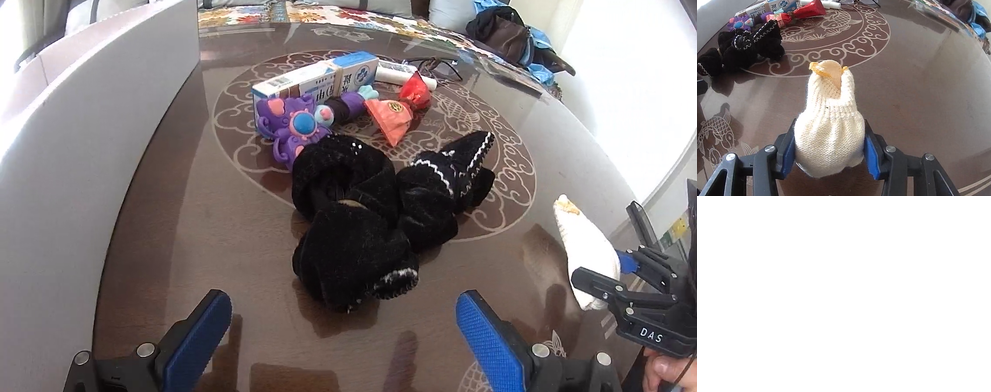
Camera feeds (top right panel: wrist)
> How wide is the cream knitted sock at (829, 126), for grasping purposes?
The cream knitted sock at (829, 126) is roughly 4.9 cm across.
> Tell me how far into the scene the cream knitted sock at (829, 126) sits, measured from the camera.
Relative to the camera, the cream knitted sock at (829, 126) sits at a depth of 9.1 cm.
